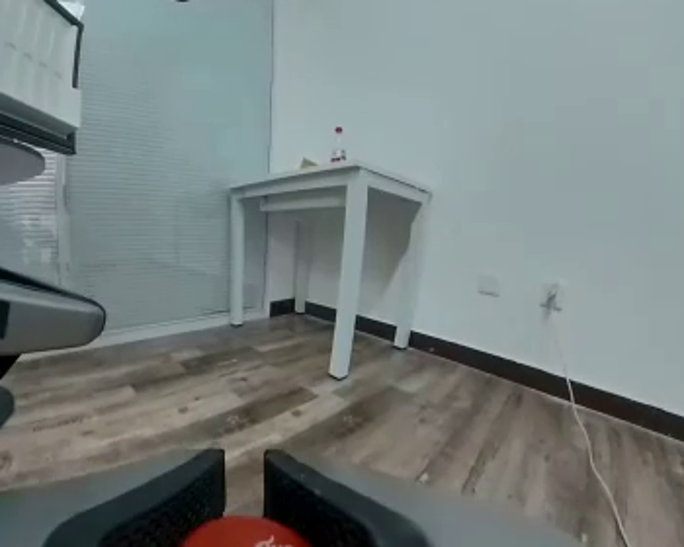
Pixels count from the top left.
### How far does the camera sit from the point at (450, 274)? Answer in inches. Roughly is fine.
Seen from the camera, the point at (450, 274) lies at a depth of 54 in.

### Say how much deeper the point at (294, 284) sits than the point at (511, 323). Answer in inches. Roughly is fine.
Taking the point at (511, 323) as the reference, the point at (294, 284) is farther away by 27 in.

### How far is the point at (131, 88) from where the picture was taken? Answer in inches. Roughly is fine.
In this image, the depth of the point at (131, 88) is roughly 38 in.

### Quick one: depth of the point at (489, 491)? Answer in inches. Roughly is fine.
The camera sees the point at (489, 491) at a depth of 23 in.

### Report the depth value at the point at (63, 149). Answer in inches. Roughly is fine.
Relative to the camera, the point at (63, 149) sits at a depth of 21 in.

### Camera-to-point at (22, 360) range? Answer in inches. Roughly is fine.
From where the picture was taken, the point at (22, 360) is about 27 in away.

